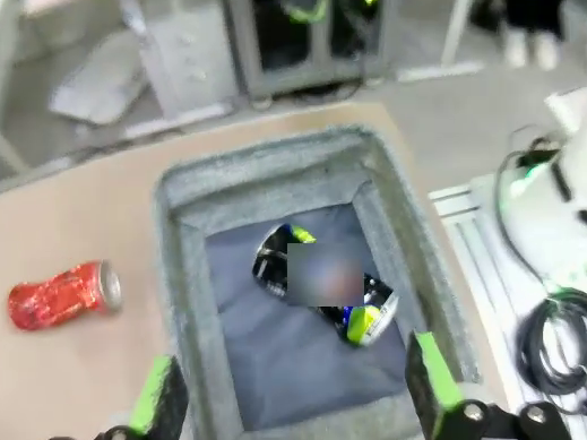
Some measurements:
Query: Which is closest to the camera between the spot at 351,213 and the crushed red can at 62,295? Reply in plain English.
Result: For the spot at 351,213 versus the crushed red can at 62,295, closer to the camera is the crushed red can at 62,295.
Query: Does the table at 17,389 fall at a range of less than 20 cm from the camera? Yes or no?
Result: no
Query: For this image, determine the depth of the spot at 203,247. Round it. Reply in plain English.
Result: The depth of the spot at 203,247 is 41 cm.
